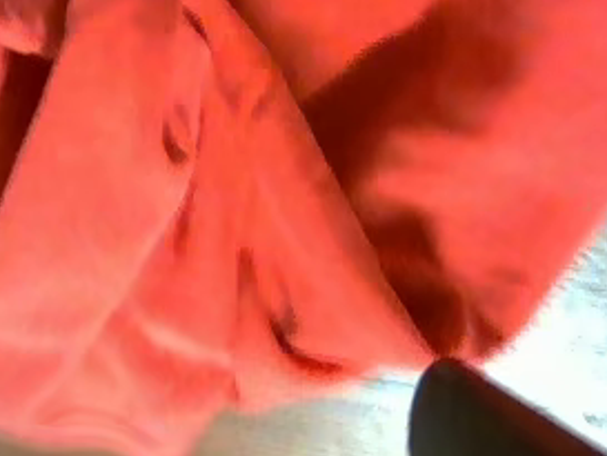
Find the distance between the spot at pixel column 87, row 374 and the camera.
19.5 centimetres
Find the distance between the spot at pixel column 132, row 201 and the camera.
15.7 centimetres
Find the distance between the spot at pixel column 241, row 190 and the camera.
16.9 centimetres
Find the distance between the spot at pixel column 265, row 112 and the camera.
16.3 centimetres
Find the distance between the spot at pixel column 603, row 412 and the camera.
22.9 centimetres
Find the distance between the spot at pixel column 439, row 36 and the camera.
17.0 centimetres
